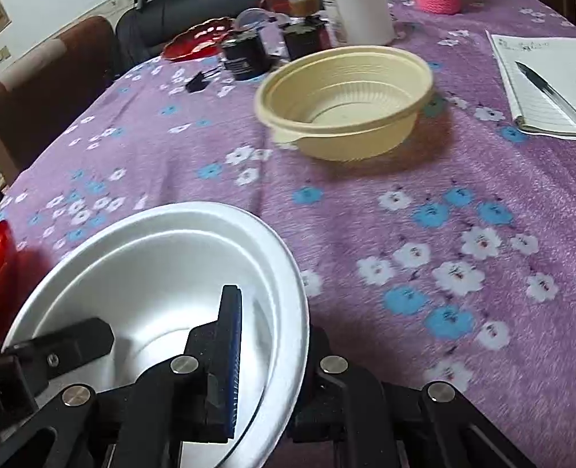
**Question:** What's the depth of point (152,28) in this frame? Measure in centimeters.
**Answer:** It's roughly 136.1 cm from the lens.

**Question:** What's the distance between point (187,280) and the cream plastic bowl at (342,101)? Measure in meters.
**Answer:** It's about 0.246 m.

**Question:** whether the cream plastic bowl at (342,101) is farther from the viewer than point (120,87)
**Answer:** no

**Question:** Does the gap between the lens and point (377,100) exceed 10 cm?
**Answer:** yes

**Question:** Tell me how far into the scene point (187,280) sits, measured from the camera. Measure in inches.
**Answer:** 6.0 in.

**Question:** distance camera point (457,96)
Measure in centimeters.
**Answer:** Its depth is about 28.0 cm.

